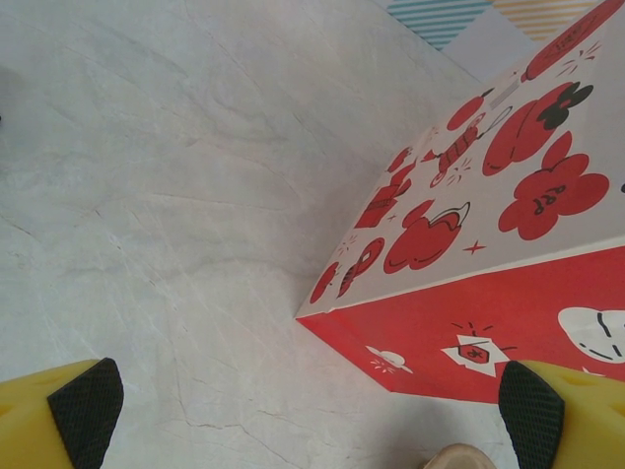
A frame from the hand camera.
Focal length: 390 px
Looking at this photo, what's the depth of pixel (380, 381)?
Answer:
12.5 inches.
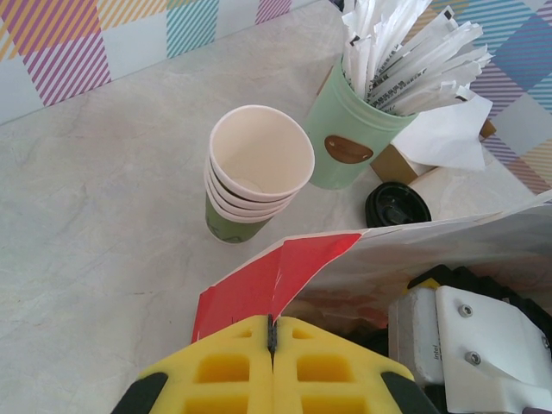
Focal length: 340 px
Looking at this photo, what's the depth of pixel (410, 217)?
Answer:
18.2 inches.
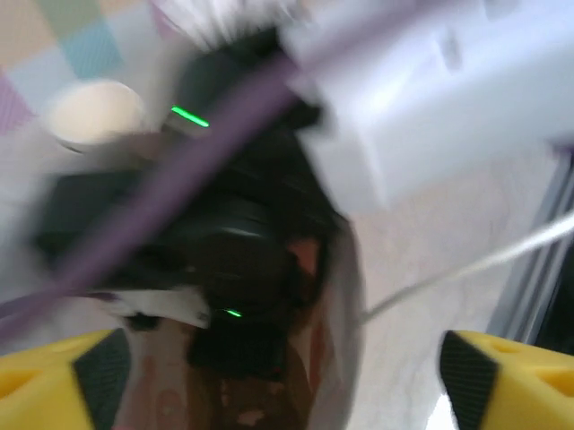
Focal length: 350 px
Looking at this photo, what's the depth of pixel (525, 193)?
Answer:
20.3 inches.
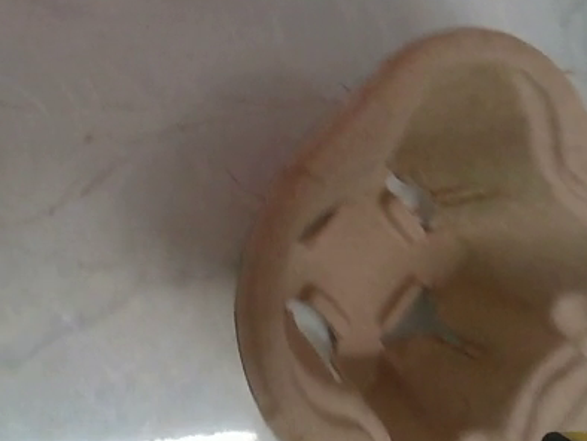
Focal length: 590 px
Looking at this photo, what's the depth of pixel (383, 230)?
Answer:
6.8 inches.
